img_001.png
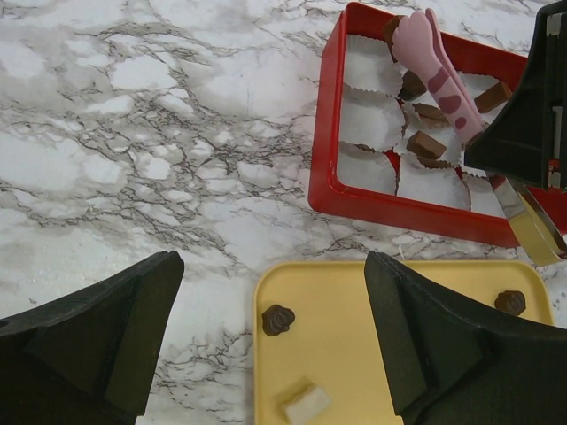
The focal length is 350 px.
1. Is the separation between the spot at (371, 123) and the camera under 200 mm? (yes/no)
No
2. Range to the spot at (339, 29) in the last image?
333 mm
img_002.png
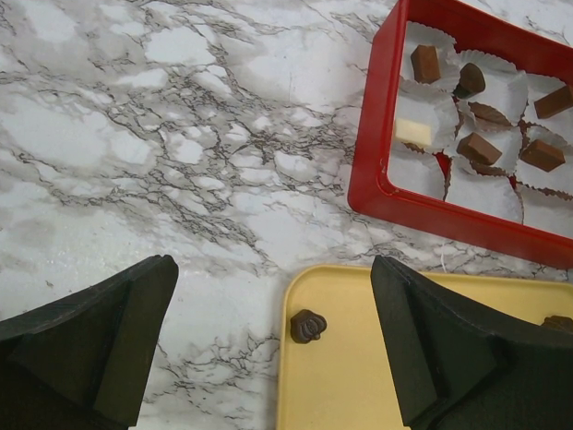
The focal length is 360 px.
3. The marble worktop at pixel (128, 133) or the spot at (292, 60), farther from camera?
The spot at (292, 60)
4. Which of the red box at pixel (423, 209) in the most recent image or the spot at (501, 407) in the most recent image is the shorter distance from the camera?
The spot at (501, 407) in the most recent image
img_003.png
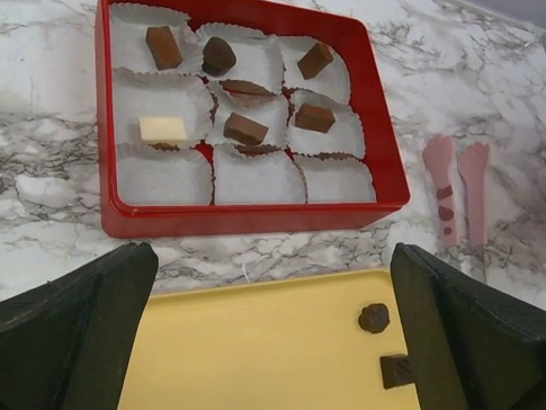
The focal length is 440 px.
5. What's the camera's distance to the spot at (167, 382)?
311 mm
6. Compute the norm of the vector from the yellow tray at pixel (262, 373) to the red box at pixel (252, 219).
119 mm
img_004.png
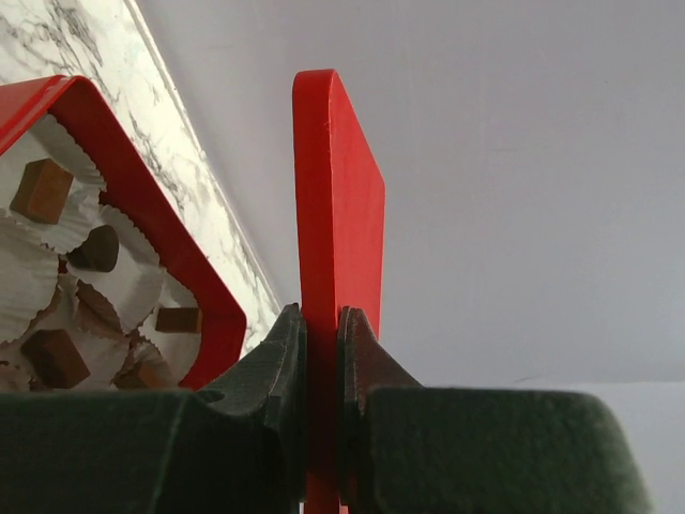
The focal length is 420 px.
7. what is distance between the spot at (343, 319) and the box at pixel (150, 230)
243 mm
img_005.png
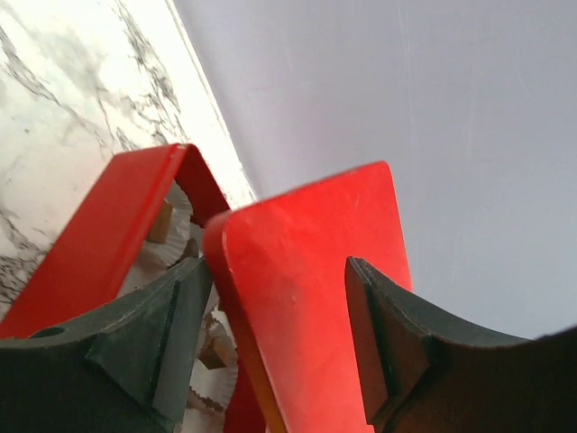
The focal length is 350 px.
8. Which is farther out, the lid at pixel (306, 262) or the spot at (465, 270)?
The spot at (465, 270)
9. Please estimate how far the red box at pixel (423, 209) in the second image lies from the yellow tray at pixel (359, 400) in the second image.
157 mm
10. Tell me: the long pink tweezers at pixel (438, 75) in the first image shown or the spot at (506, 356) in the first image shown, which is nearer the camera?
The spot at (506, 356) in the first image shown
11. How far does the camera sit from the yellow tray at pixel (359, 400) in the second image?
279 mm
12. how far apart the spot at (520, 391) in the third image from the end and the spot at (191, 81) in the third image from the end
359 mm
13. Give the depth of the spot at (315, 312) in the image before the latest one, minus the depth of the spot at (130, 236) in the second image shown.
-148 mm
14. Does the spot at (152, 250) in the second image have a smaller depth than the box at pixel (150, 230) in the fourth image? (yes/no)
Yes
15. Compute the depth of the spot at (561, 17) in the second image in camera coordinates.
449 mm
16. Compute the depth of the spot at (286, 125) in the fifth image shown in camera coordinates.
466 mm
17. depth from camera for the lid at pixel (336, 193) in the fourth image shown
131 mm
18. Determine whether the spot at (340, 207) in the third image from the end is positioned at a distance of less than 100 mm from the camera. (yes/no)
No
